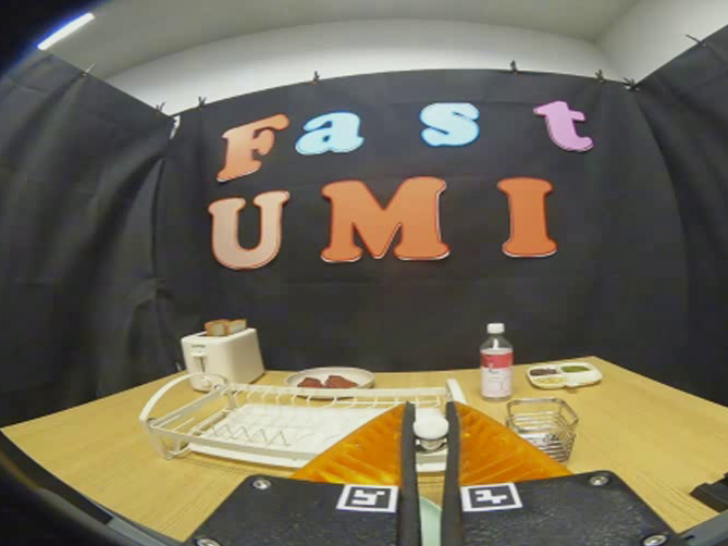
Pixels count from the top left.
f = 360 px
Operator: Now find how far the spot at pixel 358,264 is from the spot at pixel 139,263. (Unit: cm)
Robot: About 71.5 cm.
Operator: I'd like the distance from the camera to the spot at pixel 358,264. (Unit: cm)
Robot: The spot at pixel 358,264 sits about 91.0 cm away.
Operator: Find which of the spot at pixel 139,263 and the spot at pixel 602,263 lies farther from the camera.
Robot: I think the spot at pixel 139,263.
